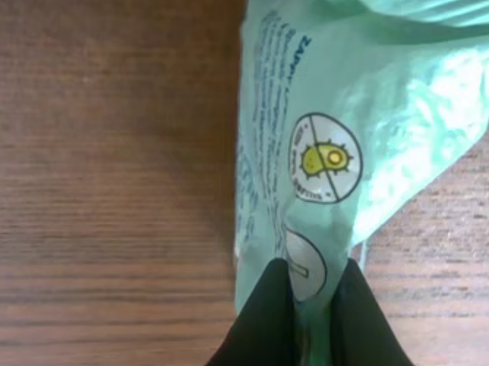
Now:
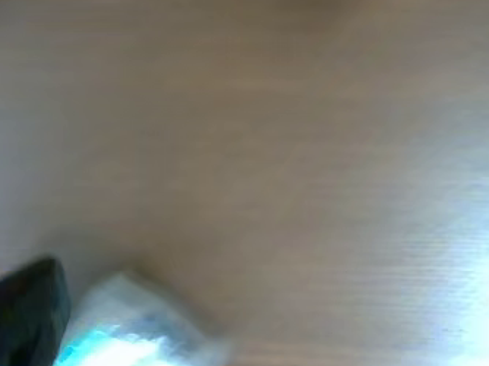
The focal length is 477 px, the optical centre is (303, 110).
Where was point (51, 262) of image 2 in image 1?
on the gripper
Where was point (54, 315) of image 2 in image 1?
on the gripper
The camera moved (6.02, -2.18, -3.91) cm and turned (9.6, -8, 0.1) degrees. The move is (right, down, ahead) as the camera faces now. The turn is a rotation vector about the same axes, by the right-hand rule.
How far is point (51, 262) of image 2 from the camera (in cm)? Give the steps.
Match in image 1: it moves with the camera, so can't triangulate
Depth by eye ≈ 9.1 cm
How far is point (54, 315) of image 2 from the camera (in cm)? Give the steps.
Match in image 1: it moves with the camera, so can't triangulate
Depth by eye ≈ 9.1 cm
